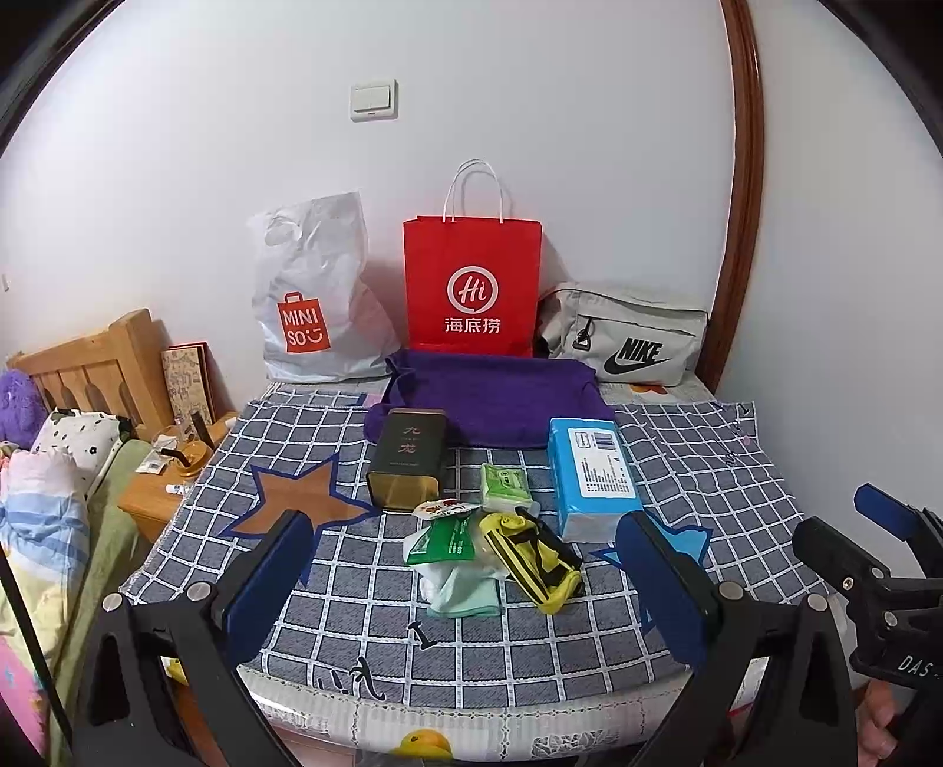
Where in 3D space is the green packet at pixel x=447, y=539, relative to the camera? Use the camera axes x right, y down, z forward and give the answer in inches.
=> (-0.6, 4.4, 11.7)
